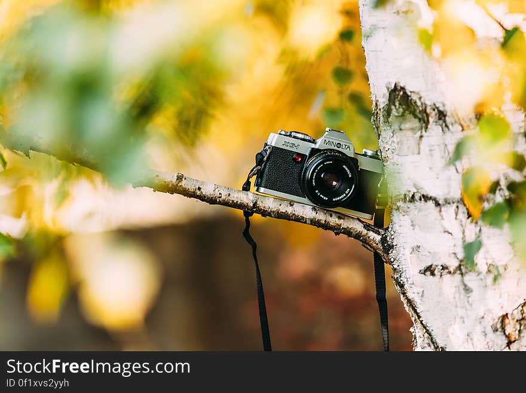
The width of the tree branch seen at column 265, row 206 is 19 mm.
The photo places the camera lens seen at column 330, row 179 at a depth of 807 mm.
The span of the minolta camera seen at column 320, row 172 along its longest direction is 134 mm.
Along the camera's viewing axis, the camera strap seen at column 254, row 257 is 825 mm out.
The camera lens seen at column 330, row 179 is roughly 62 mm across.
